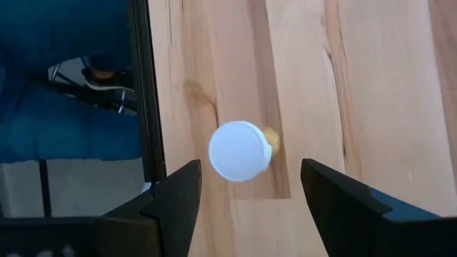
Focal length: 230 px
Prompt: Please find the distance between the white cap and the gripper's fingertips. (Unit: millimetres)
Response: Approx. 16 millimeters

